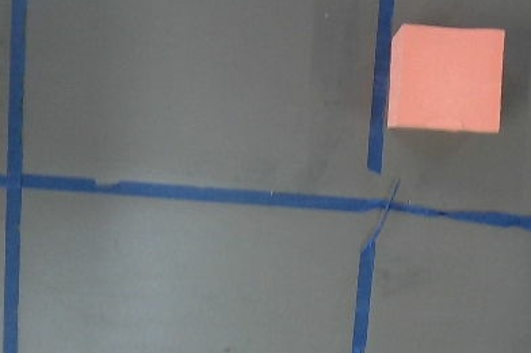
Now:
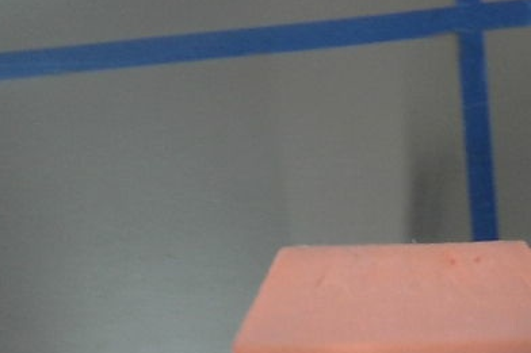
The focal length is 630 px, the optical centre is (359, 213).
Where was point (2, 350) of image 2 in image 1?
out of view
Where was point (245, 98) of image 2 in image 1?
out of view
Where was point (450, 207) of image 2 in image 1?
out of view
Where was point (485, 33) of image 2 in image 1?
out of view
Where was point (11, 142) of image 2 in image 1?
out of view
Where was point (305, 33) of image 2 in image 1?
out of view
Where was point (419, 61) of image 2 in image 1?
out of view
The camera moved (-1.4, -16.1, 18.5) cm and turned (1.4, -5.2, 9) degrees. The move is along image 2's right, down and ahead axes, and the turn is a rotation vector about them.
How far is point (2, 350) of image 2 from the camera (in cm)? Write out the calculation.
Same point in image 1: out of view, so can't triangulate
Depth ≈ 24.9 cm
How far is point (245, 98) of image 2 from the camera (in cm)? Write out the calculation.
Same point in image 1: out of view, so can't triangulate
Depth ≈ 23.5 cm
